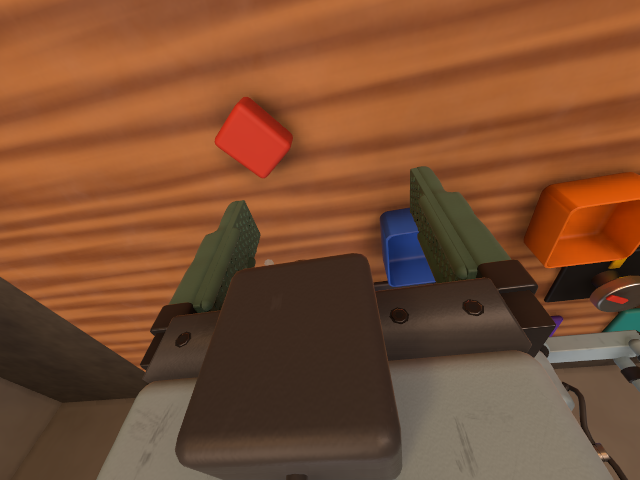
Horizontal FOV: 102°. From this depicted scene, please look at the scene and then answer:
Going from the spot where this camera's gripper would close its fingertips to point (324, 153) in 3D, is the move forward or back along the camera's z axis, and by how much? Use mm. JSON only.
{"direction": "forward", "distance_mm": 130}

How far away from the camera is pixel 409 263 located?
1.241 ft

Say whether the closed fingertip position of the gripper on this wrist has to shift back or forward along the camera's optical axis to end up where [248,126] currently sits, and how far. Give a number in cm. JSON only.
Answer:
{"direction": "forward", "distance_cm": 7.9}

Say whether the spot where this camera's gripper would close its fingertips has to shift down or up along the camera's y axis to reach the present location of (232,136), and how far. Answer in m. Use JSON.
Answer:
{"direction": "up", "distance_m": 0.075}

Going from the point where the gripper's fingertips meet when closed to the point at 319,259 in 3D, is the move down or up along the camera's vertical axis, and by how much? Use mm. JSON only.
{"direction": "down", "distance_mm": 25}

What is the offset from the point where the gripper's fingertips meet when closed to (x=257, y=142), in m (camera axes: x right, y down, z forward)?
(-0.064, -0.070, 0.089)

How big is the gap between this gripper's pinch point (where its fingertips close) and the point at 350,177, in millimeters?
160

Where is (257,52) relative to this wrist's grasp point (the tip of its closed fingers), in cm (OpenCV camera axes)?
(-5.9, -14.2, 7.1)

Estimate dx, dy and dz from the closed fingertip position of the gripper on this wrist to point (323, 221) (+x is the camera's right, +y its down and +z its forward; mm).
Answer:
(0, -3, 190)

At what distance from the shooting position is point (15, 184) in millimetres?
318

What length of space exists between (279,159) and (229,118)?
5.6cm

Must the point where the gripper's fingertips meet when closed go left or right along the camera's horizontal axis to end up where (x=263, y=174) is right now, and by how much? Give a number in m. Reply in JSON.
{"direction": "left", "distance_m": 0.063}

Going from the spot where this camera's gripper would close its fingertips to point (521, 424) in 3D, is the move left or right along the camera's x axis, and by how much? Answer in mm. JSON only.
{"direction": "right", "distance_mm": 30}

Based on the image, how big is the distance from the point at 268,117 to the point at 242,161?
4.9cm

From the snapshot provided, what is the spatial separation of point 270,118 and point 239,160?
50 millimetres

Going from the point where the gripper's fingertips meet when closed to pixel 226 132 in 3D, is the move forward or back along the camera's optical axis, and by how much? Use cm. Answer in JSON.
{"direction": "forward", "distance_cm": 8.3}

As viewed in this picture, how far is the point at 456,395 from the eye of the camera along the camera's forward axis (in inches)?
2.00

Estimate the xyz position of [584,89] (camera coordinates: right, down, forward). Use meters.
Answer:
(0.246, -0.140, 0.243)

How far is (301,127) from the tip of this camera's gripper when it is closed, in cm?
14.9

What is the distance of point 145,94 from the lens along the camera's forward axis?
251mm
